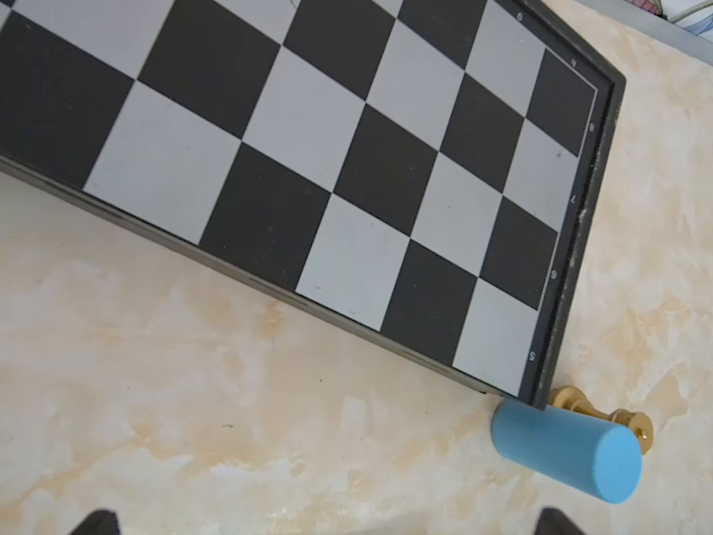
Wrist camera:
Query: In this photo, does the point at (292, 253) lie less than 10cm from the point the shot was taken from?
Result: No
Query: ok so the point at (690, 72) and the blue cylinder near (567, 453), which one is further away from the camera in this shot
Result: The point at (690, 72)
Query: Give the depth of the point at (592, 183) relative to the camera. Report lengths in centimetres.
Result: 23.5cm
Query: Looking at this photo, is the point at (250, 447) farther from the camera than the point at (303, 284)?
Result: Yes
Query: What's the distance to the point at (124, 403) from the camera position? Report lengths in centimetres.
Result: 17.5cm
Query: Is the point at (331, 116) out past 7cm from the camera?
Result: Yes
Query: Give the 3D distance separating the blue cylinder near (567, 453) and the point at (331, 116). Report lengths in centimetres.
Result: 16.2cm
